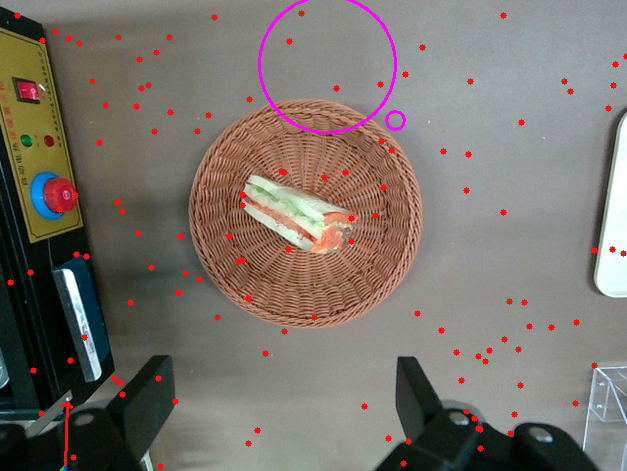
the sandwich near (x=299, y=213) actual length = 143 mm
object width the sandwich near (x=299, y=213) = 58 mm
